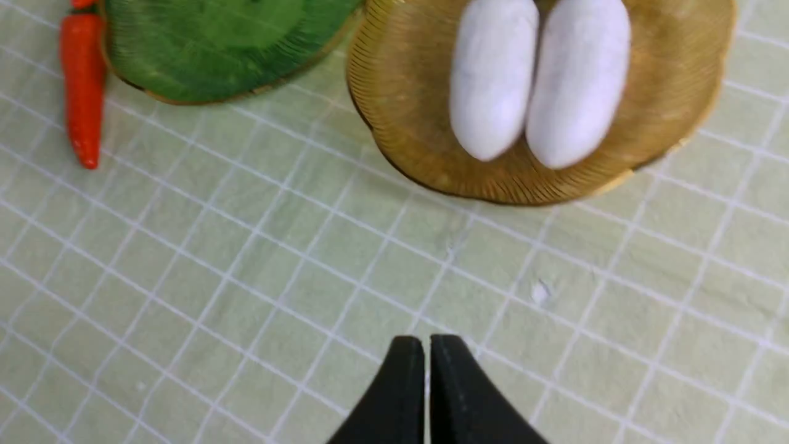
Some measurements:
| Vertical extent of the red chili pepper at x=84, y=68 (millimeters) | 31 |
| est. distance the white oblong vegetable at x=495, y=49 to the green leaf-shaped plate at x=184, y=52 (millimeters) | 285 |
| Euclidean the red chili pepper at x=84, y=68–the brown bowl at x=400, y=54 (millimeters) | 275 |
